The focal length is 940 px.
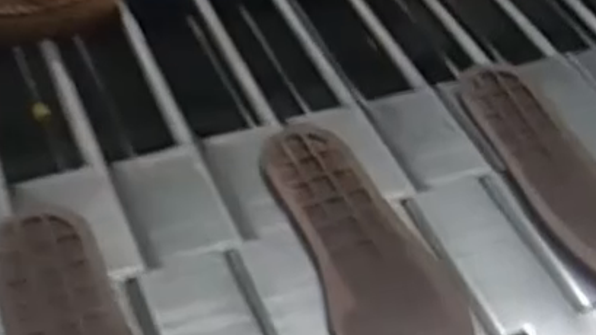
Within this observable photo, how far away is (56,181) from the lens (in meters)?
0.626

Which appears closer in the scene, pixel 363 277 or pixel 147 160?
pixel 363 277

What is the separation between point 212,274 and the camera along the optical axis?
57.7 centimetres

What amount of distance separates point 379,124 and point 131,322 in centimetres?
24.1

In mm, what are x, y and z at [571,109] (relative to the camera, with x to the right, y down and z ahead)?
(213, -45, 716)

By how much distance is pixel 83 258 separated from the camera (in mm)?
565

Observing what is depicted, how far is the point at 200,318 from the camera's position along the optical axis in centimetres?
55.2

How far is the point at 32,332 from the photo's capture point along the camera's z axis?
1.727 ft

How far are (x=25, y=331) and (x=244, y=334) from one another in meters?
0.120

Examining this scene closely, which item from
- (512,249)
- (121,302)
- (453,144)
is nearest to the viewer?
(121,302)

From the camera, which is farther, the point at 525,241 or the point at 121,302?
the point at 525,241

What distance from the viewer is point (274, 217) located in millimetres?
609

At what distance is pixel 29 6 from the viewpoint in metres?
0.702

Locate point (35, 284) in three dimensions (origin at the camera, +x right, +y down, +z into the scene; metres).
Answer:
(-0.149, 0.067, 0.547)

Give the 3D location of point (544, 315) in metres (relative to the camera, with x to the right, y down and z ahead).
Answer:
(0.154, 0.092, 0.573)

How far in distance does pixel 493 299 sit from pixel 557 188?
0.359 ft

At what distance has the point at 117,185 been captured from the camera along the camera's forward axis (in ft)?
2.048

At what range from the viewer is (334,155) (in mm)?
640

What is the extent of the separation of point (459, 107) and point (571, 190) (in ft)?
0.348

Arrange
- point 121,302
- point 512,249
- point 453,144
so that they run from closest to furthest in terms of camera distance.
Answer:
point 121,302
point 512,249
point 453,144

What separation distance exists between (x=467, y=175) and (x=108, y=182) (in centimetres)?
24.4

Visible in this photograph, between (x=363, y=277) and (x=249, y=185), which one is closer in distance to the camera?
(x=363, y=277)

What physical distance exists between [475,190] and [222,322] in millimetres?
206
